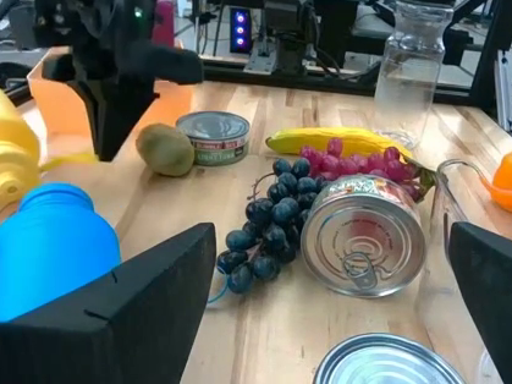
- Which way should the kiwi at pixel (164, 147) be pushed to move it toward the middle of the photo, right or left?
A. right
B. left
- A
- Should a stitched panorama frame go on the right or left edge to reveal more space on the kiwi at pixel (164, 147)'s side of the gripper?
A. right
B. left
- B
